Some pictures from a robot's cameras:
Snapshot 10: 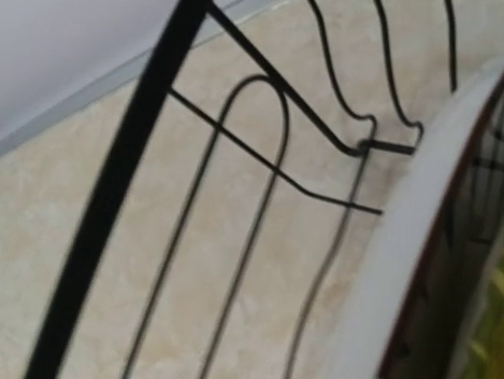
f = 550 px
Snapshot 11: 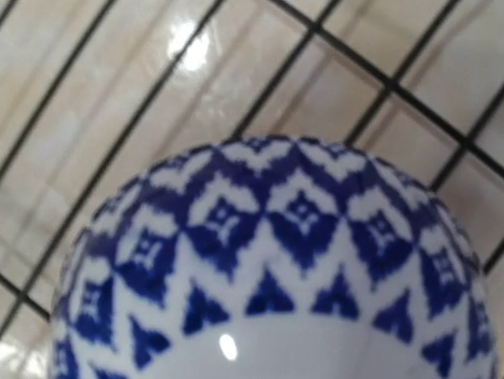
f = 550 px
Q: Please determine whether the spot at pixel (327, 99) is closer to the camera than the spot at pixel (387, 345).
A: no
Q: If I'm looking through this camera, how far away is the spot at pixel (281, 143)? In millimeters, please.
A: ~103 mm
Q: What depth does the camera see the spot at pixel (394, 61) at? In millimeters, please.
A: ~166 mm
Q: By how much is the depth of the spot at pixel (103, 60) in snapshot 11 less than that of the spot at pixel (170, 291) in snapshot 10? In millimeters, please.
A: 167 mm
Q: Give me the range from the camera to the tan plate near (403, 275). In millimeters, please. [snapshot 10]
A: ~78 mm
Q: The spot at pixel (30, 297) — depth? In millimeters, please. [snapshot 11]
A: ~185 mm
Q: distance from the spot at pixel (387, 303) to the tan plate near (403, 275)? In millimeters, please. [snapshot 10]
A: ~5 mm
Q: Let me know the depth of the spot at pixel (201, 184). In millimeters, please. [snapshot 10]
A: ~359 mm
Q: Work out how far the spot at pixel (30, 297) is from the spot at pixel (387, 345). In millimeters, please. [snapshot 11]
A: ~141 mm
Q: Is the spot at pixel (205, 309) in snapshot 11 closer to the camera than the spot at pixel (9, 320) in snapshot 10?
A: yes
